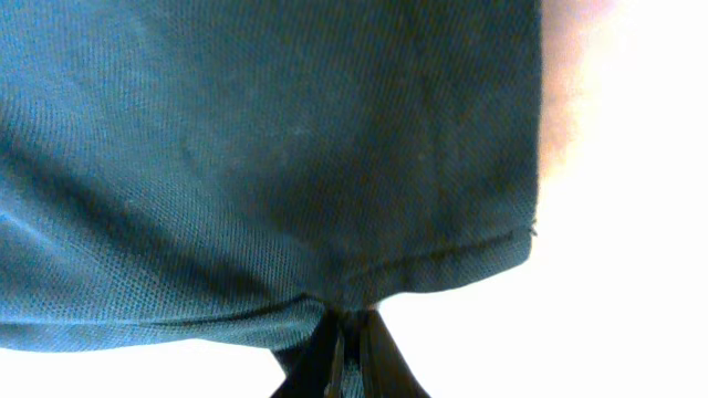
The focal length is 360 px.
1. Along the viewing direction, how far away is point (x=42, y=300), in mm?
Approx. 103 mm.
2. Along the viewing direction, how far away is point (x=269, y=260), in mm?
Approx. 99 mm.
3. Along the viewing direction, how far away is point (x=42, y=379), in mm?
Approx. 137 mm.
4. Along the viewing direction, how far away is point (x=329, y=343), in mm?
Approx. 72 mm.
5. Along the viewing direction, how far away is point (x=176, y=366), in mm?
Approx. 123 mm.
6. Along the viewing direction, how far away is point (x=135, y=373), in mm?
Approx. 128 mm.
